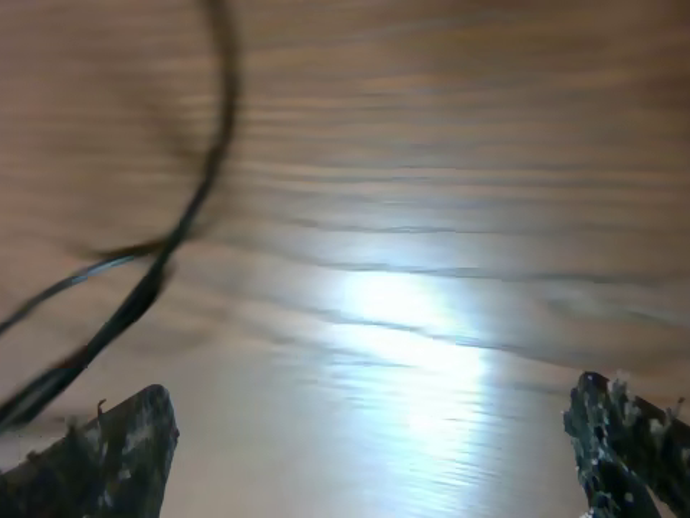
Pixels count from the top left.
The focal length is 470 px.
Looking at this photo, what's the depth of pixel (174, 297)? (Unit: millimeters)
About 229 mm.

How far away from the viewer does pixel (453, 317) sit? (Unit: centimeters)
About 18.4 cm.

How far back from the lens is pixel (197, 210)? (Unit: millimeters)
About 205 mm.

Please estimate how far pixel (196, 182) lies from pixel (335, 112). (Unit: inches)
About 2.8 in.

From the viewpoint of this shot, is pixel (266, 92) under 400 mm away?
Yes.

